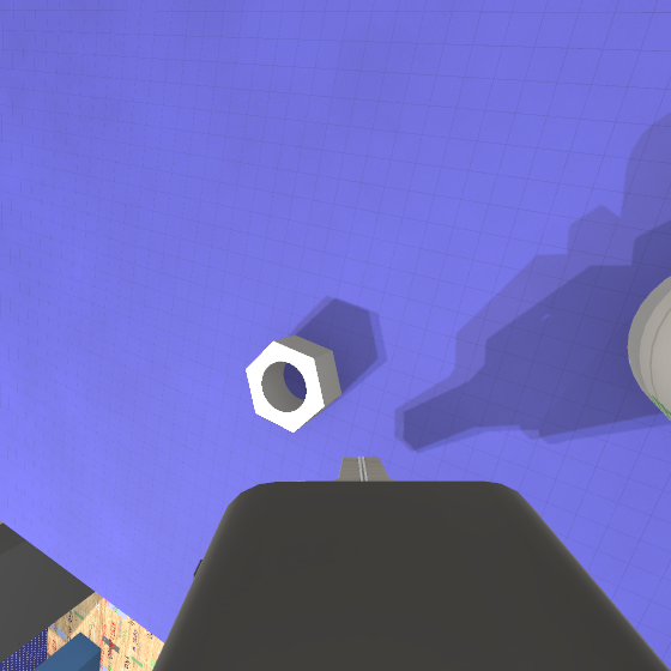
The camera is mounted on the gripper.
Say the depth of the nut at (277, 391). [centimeters] -> 17.5
Which sits closer to the camera, point (538, 191) or point (333, 54), in this frame? -> point (538, 191)
how far away is point (113, 1) from the camera in this shot
[centimeters] -> 19.0
what's the real distance point (251, 96) to the nut at (277, 391)
[centimeters] -> 12.2
What's farther from the viewpoint: point (622, 312) or point (125, 487)? -> point (125, 487)
